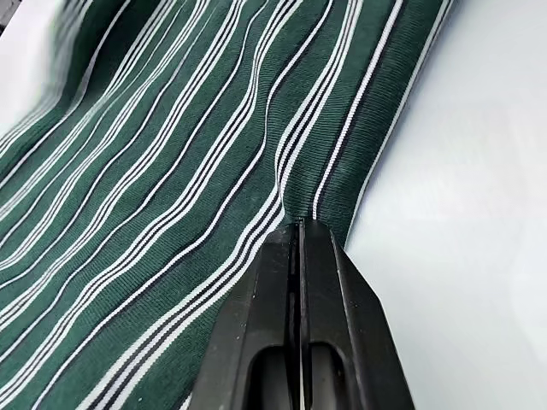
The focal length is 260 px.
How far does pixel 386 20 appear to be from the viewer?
10.9 cm

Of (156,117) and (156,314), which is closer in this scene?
(156,314)

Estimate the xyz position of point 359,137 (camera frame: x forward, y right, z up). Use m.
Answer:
(0.101, 0.030, 0.032)

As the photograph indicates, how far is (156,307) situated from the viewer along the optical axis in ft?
0.36

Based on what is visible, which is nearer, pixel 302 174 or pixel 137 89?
pixel 302 174

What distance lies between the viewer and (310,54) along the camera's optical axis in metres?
0.12

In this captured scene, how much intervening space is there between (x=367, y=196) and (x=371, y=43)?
2.55 inches

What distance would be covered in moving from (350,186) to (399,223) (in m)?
0.02

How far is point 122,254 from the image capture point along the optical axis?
0.14m

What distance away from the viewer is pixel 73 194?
7.83 inches

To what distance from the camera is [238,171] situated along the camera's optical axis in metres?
0.13

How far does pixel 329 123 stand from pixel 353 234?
0.149 feet

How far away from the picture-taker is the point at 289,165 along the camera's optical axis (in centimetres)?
10.5

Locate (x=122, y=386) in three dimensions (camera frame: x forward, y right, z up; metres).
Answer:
(0.095, -0.059, -0.062)

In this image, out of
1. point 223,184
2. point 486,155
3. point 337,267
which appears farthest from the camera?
point 223,184

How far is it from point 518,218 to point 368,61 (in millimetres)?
82

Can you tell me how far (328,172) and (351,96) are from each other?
3.3cm

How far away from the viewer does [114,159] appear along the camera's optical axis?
190mm

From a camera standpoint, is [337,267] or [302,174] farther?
[302,174]

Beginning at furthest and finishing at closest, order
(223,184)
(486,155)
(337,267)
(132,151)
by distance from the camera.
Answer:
(132,151)
(223,184)
(486,155)
(337,267)

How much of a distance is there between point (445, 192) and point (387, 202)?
22 mm

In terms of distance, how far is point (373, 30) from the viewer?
0.361 feet

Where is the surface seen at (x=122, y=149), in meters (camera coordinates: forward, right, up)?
(0.191, -0.117, 0.052)
